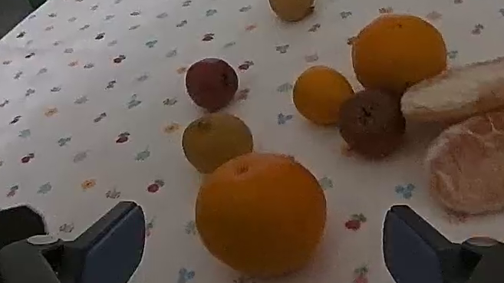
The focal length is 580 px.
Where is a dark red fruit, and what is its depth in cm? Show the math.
Position in the image: (211, 83)
Opposite edges: (189, 95), (235, 72)
Span in the image = √((235 - 189)² + (95 - 72)²) = 51 px
Real span ≈ 2.4 cm
Depth = focal length · real span / span in the image = 580 · 2.4 / 51 = 27.3 cm
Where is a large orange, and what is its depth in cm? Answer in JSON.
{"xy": [260, 212], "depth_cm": 16.7}
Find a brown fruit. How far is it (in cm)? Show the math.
Position in the image: (370, 123)
Opposite edges: (362, 90), (380, 158)
Span in the image = √((380 - 362)² + (158 - 90)²) = 70 px
Real span ≈ 2.6 cm
Depth = focal length · real span / span in the image = 580 · 2.6 / 70 = 21.5 cm
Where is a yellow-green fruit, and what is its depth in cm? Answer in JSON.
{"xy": [215, 141], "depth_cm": 21.9}
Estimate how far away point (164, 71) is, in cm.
30.9
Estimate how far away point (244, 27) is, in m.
0.325
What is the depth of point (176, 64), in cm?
31.2
